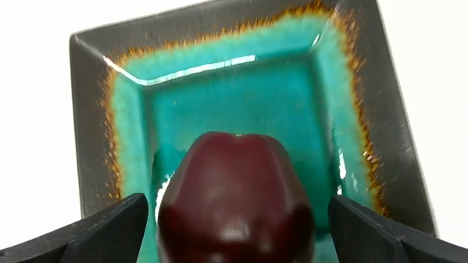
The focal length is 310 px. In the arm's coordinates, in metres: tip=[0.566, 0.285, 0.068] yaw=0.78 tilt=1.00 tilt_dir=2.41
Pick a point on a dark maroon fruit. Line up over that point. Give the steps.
Dark maroon fruit: at (234, 236)
Where the gripper would land: (236, 200)
Offset right in the picture ≈ 0.003 m
Offset up in the picture ≈ -0.014 m
Picture right, in the arm's axes = (cos(yaw), sin(yaw)) = (cos(0.78), sin(0.78)) = (0.711, 0.703)
Picture up, in the arm's axes = (-sin(yaw), cos(yaw)) = (-0.703, 0.711)
Move = offset right × picture right + offset up × picture up = 0.003 × (0.711, 0.703) + (-0.014) × (-0.703, 0.711) = (0.012, -0.008) m
Goal = tip + move = (0.566, 0.285) + (0.012, -0.008) = (0.578, 0.277) m
Length of the move = √(0.012² + (-0.008)²) = 0.014 m
Lined up already (within 0.02 m)? 0.014 < 0.02, so yes
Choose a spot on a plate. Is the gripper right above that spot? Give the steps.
Plate: at (91, 128)
Where the gripper would land: (236, 200)
Offset right in the picture ≈ -0.099 m
Offset up in the picture ≈ 0.048 m
Picture right, in the arm's axes = (cos(yaw), sin(yaw)) = (cos(0.78), sin(0.78)) = (0.711, 0.703)
Picture up, in the arm's axes = (-sin(yaw), cos(yaw)) = (-0.703, 0.711)
Move = offset right × picture right + offset up × picture up = -0.099 × (0.711, 0.703) + 0.048 × (-0.703, 0.711) = (-0.104, -0.035) m
Goal = tip + move = (0.566, 0.285) + (-0.104, -0.035) = (0.462, 0.250) m
Length of the move = √((-0.104)² + (-0.035)²) = 0.110 m
Lined up (within 0.02 m)? 0.110 ≥ 0.02, so no
